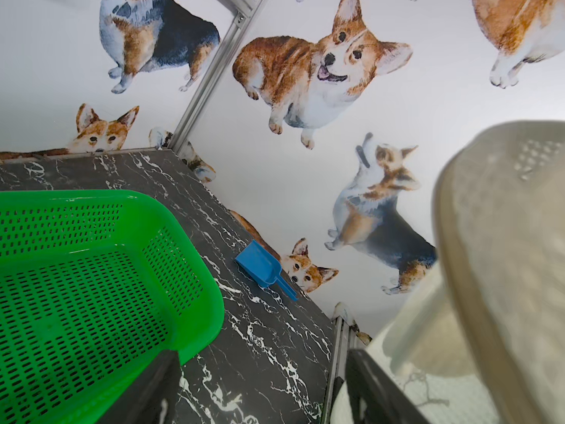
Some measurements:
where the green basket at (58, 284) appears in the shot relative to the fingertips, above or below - above
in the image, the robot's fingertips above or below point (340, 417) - above
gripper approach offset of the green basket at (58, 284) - 22 centimeters
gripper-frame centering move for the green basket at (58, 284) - left: 29 centimeters and down: 15 centimeters
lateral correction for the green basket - left: 29 centimeters
